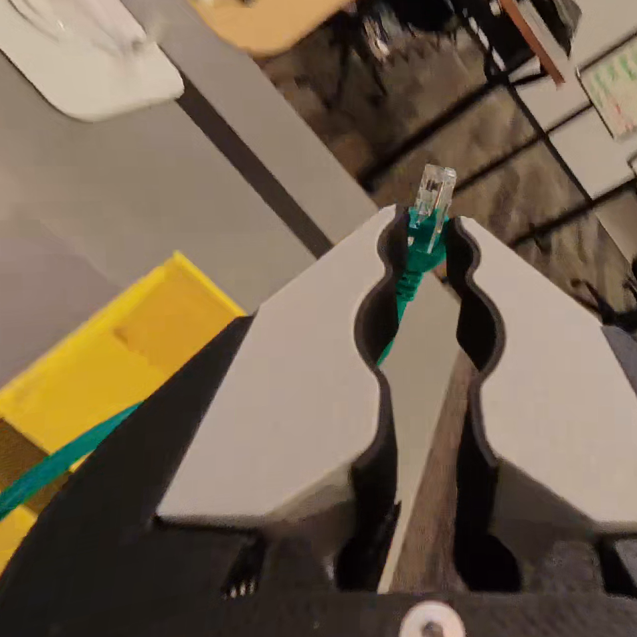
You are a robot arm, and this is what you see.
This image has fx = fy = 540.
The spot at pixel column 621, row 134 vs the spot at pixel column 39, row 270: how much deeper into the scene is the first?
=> Estimated 0.885 m.
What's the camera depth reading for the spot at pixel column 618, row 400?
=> Maybe 0.073 m.
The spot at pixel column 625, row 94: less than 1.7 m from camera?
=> Yes.
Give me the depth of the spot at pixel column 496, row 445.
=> 0.070 m, roughly.
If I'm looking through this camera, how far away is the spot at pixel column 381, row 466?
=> I'd say 0.076 m.
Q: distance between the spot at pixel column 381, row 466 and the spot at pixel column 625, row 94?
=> Around 1.590 m.
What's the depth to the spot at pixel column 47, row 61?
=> The camera is 0.533 m from the spot at pixel column 47, row 61.
